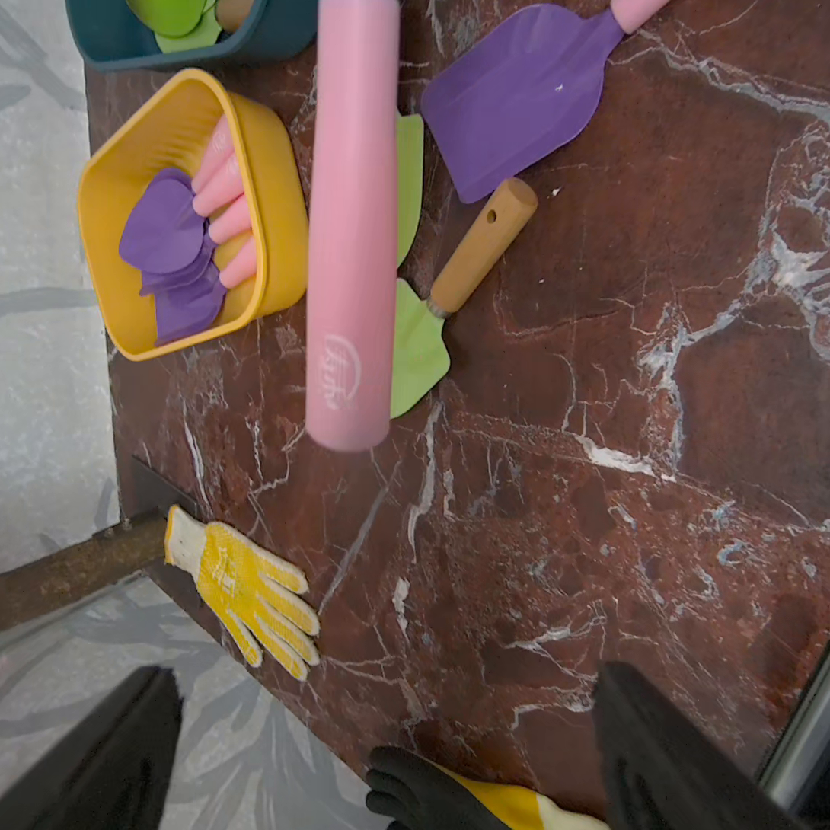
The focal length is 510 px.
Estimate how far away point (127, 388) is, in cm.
63.2
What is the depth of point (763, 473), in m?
0.25
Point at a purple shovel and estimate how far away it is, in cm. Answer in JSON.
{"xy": [513, 100], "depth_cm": 26.8}
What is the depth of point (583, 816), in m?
0.34
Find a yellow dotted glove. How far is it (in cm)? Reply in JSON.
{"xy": [249, 585], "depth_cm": 54.3}
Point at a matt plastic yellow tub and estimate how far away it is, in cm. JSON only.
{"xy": [163, 135], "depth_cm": 40.8}
